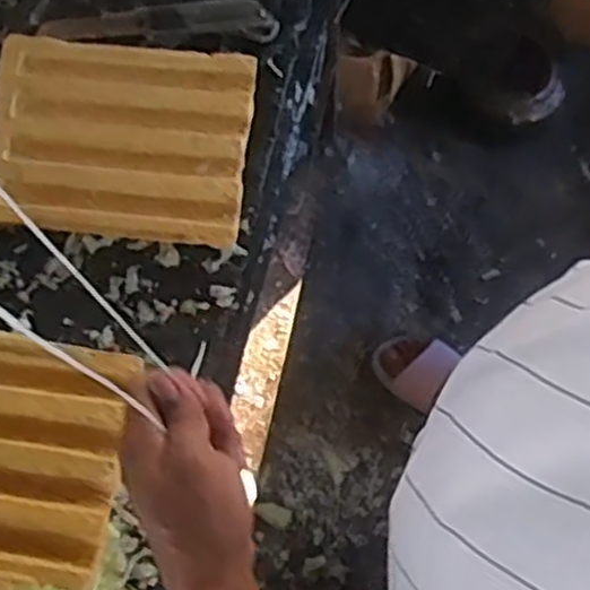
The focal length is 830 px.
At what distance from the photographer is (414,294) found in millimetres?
1509

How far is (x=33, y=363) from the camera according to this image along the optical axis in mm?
613

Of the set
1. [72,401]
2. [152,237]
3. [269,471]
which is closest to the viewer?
[72,401]

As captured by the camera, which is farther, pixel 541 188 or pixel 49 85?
pixel 541 188

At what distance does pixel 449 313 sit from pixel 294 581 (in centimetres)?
53.9

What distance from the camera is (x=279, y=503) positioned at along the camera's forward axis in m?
1.432

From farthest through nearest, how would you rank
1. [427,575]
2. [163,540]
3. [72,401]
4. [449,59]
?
[449,59], [72,401], [163,540], [427,575]

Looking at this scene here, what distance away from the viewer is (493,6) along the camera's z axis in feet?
3.406

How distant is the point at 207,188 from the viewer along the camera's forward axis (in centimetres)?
68.9

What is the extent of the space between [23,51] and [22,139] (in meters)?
0.078

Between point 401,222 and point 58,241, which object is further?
point 401,222

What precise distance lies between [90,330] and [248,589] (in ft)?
1.049

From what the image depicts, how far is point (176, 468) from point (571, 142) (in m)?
1.290

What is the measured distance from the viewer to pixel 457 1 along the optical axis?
1.050 m

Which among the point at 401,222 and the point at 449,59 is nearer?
the point at 449,59

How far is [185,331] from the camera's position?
2.234 feet

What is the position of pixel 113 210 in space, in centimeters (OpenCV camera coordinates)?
(-15.0, -7.0, 69.0)

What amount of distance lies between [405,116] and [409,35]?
1.358ft

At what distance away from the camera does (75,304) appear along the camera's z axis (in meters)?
0.696

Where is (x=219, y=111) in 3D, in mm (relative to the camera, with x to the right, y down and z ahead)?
(-64, -155, 706)

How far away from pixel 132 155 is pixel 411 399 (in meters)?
0.860

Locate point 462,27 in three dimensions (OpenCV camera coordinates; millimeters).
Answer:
(220, -350, 1090)

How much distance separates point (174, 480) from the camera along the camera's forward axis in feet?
1.454
